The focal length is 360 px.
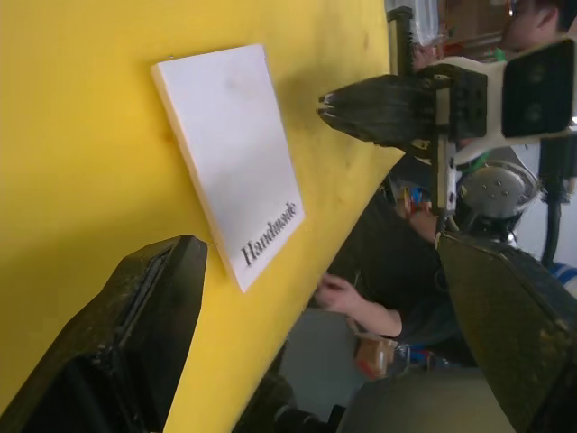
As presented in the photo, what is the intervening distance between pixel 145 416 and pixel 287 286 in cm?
13.1

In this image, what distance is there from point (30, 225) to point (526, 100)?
21.3 cm

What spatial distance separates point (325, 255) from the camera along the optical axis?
237 millimetres

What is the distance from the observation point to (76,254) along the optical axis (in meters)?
0.092

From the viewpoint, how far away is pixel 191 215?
128 millimetres

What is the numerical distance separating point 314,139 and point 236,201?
102mm

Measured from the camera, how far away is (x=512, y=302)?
0.068 m

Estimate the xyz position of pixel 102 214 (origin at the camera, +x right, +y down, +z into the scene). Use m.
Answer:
(-0.052, 0.000, 0.099)

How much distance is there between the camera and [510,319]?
69 millimetres

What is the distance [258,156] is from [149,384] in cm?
10.4

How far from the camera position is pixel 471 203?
12.70 inches

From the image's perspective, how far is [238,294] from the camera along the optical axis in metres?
0.154

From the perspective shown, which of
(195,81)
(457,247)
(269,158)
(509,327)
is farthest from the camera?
(269,158)

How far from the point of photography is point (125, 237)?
0.345ft

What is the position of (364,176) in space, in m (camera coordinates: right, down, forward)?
(0.068, -0.033, 0.316)

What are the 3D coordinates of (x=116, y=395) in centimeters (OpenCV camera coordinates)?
(-2.9, 3.1, 5.9)

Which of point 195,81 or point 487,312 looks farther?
point 195,81

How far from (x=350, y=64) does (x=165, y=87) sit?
21.4 centimetres

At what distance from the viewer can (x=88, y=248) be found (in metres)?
0.095

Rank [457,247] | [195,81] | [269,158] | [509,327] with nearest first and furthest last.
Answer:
[509,327], [457,247], [195,81], [269,158]

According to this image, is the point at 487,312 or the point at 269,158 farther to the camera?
the point at 269,158

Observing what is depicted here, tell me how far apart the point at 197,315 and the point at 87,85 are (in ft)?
0.228
